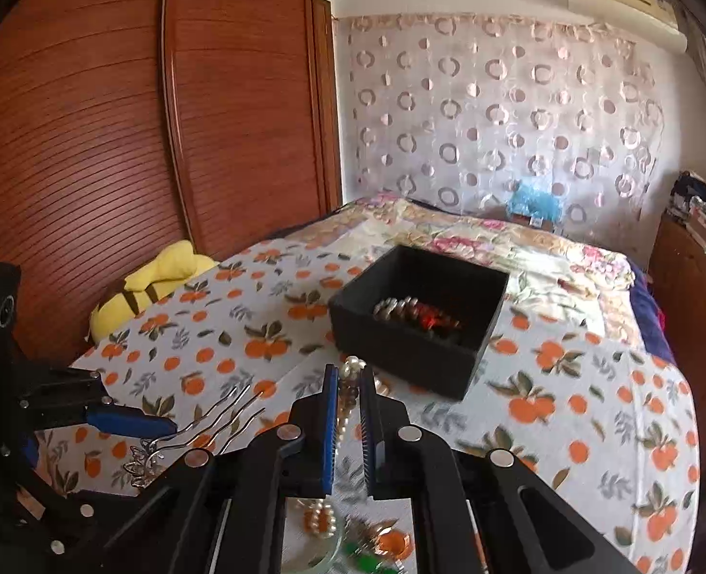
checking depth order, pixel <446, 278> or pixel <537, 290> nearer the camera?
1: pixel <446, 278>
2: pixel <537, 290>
1
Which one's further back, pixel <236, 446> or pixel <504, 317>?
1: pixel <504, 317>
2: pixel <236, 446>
1
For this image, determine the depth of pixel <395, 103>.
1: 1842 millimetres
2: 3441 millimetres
1
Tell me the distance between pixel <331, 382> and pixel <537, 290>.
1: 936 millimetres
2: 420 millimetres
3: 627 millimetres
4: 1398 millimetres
1
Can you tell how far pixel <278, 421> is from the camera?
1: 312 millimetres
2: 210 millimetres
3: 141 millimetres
2
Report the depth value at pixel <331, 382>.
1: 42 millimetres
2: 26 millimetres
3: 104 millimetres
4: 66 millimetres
3
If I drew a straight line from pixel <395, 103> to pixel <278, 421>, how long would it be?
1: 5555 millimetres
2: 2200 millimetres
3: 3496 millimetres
2
